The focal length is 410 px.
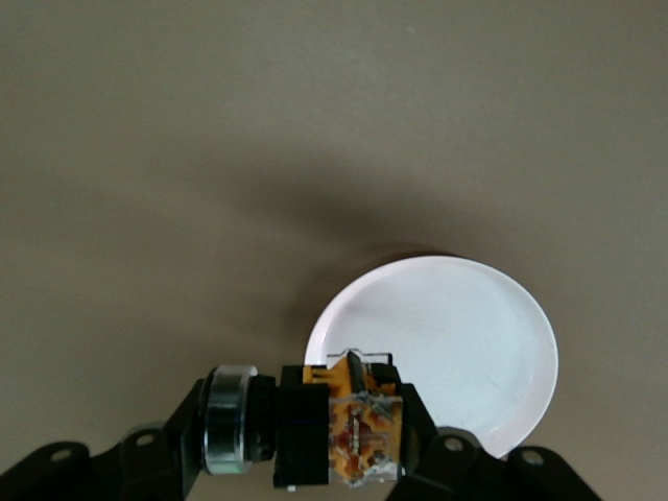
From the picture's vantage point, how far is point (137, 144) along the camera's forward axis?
0.282 m

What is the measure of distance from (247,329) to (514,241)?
21.0 centimetres

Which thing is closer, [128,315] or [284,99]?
[284,99]

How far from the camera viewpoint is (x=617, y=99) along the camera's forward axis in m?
0.261

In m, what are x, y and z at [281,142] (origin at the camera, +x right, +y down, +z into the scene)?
(-0.038, -0.076, 0.277)

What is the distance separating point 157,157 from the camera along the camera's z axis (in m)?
0.284

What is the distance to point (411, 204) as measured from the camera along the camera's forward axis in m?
0.285

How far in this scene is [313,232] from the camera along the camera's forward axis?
11.54 inches

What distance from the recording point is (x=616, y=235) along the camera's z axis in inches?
11.18

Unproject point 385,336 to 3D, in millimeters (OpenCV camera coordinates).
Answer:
(38, 65, 310)

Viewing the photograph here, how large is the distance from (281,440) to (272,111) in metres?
0.214

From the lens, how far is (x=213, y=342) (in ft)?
1.051

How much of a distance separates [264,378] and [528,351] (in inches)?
9.39

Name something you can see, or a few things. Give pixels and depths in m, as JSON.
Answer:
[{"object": "orange switch", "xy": [339, 423], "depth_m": 0.130}]

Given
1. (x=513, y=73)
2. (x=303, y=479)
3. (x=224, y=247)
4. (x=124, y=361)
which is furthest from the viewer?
(x=124, y=361)

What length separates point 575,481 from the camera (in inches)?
3.75

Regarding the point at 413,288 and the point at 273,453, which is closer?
the point at 273,453

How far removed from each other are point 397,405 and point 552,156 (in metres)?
0.222
